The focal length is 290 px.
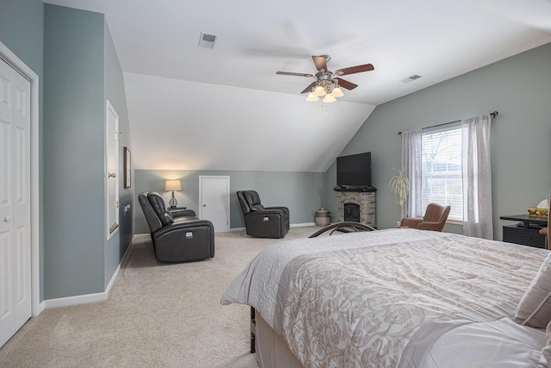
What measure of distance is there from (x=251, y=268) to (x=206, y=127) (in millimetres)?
4674

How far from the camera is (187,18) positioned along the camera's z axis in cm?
305

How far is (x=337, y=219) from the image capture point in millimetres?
7676

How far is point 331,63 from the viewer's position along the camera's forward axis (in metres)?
4.23

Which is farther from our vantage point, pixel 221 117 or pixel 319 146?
pixel 319 146

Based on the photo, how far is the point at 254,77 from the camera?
4816 millimetres

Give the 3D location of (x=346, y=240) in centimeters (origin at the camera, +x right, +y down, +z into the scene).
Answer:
(48, 38, 194)

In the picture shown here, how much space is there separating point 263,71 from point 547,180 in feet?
13.6

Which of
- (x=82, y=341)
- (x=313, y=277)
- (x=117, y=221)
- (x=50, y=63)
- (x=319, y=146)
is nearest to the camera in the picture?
(x=313, y=277)

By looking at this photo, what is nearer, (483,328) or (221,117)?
(483,328)

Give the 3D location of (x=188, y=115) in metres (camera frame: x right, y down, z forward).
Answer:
(-1.70, -1.34, 5.59)

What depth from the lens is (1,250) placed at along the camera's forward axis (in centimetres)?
207

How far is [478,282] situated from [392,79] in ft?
14.7

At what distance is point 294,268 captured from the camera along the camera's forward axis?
1.45 meters

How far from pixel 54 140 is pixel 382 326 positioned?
3192 millimetres

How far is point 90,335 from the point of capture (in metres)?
2.25

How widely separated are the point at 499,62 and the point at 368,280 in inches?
187

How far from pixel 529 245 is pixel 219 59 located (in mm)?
4484

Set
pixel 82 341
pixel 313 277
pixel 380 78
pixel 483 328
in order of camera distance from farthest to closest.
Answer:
1. pixel 380 78
2. pixel 82 341
3. pixel 313 277
4. pixel 483 328

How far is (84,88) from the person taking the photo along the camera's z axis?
2.86 metres

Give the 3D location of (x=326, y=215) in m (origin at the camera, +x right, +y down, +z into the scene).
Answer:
(1.42, 0.86, 7.93)

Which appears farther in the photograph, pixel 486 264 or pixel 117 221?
pixel 117 221

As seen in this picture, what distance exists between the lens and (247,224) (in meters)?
6.25
